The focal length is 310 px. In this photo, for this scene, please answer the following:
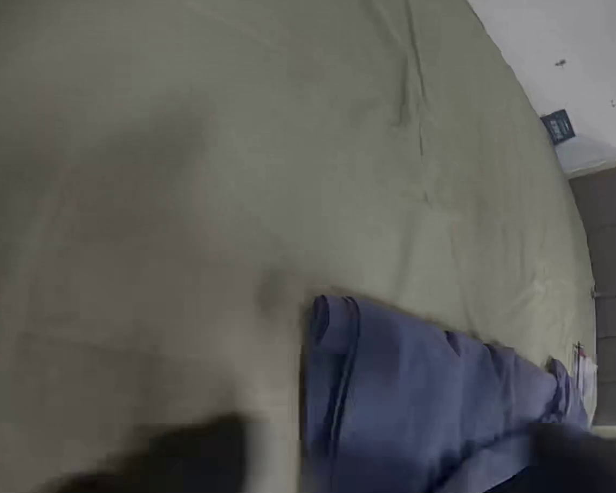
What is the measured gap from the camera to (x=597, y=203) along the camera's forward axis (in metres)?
0.866

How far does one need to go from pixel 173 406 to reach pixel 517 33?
3.994ft

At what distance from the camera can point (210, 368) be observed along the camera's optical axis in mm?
113

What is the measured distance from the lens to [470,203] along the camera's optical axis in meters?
0.269

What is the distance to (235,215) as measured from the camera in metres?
0.135

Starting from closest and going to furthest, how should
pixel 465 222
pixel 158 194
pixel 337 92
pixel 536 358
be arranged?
1. pixel 158 194
2. pixel 337 92
3. pixel 465 222
4. pixel 536 358

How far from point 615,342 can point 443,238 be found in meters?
1.041

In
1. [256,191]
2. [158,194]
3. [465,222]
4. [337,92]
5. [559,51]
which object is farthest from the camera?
[559,51]

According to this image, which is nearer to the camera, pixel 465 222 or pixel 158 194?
pixel 158 194

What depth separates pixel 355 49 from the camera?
21.2cm

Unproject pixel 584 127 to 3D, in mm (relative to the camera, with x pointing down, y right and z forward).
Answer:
(-566, 1100, 859)

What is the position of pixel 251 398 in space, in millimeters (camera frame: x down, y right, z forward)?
(62, -27, 118)

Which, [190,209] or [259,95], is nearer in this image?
[190,209]

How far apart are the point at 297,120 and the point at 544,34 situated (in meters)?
1.109

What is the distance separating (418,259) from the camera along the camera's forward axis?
0.659ft

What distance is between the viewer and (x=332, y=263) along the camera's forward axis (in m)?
0.158

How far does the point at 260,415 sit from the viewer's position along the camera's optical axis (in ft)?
0.388

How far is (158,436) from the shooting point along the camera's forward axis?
9.1cm

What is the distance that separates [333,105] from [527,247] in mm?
374

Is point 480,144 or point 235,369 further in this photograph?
point 480,144

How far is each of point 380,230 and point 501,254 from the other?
206 millimetres

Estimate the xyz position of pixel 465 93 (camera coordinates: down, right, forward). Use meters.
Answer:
(-0.212, 0.192, 0.339)
